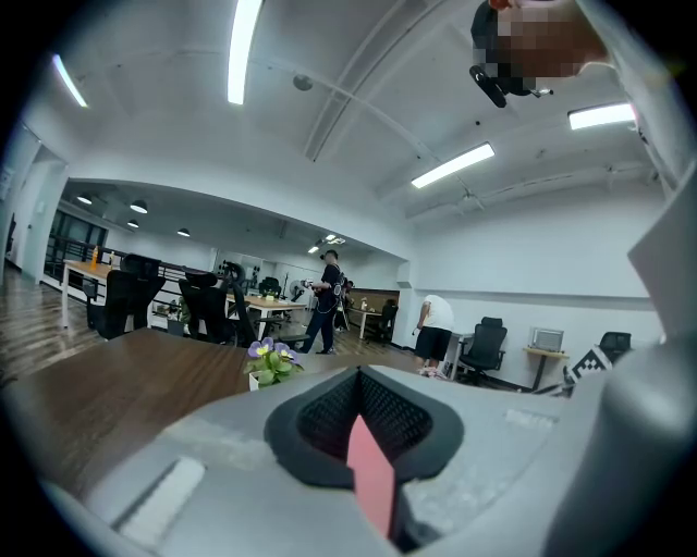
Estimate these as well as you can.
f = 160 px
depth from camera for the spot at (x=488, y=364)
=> 1.67 m
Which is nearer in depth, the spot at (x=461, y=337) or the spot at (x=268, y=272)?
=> The spot at (x=461, y=337)
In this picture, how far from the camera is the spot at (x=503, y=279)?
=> 2.00 m
